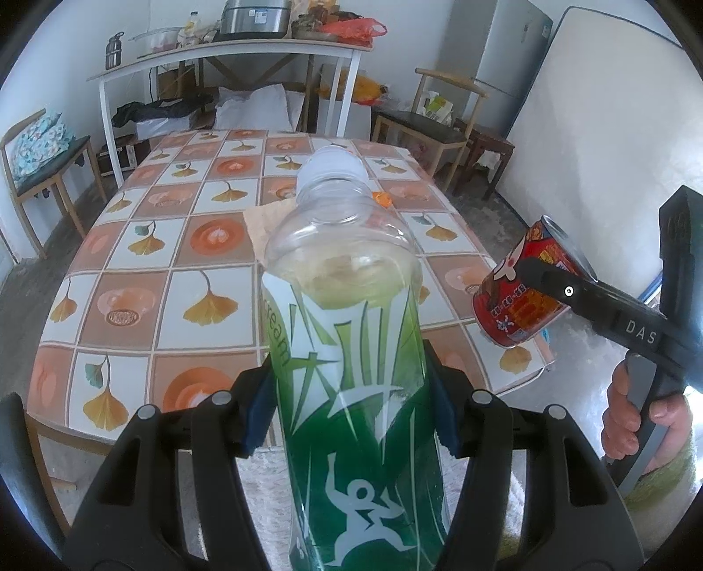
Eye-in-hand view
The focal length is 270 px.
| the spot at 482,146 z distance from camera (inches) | 49.3 |
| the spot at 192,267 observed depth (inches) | 9.6 |
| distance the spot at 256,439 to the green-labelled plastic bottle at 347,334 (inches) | 1.7 |
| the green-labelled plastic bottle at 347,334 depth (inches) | 3.1 |
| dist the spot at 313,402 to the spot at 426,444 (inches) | 1.5 |
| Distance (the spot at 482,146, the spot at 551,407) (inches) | 61.9 |
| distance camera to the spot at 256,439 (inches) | 2.7 |
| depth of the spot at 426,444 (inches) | 2.9 |
